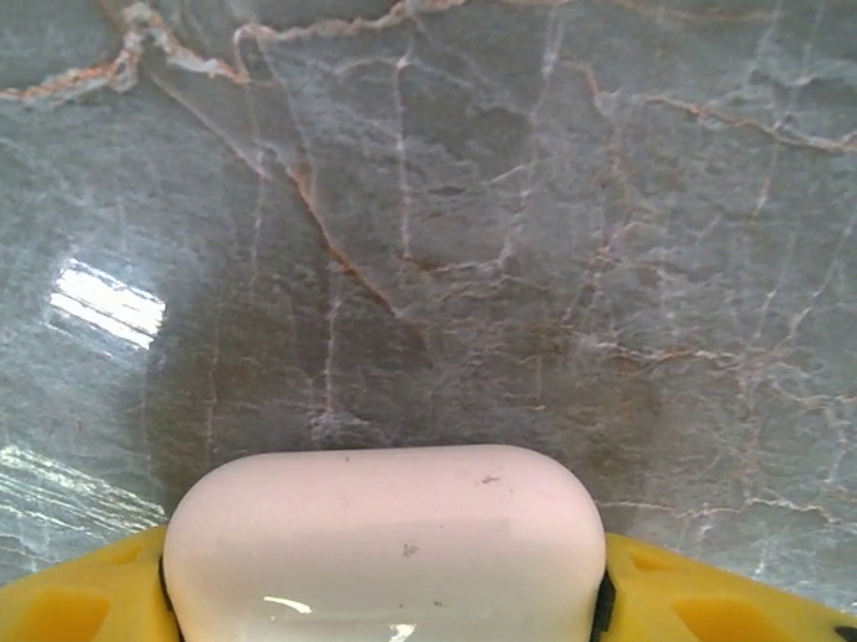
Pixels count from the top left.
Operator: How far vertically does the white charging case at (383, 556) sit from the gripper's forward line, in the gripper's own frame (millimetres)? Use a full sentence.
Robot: To line the gripper up with the white charging case at (383, 556) in its own frame, it must move 19 mm up.
